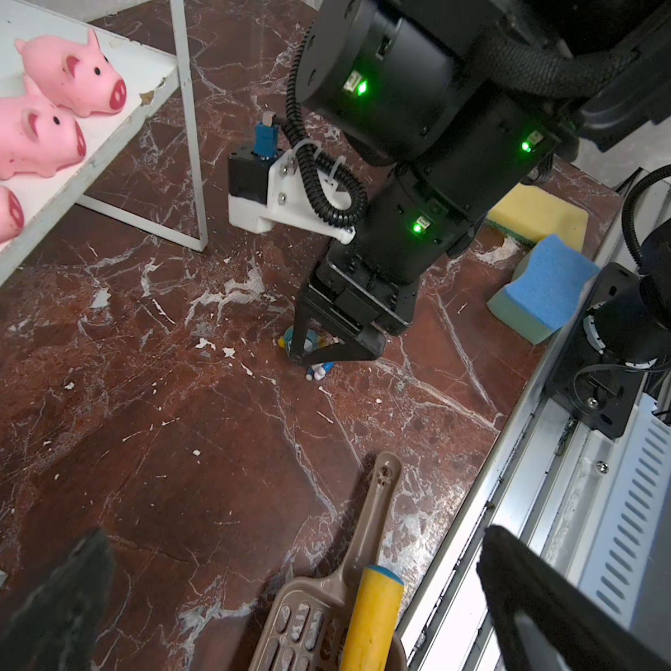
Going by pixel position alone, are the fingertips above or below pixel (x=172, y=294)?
below
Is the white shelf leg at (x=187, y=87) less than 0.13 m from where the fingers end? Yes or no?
no
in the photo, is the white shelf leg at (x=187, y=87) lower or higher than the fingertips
higher
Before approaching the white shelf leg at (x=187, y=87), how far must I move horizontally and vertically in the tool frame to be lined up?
0.068 m to the left and 0.112 m up
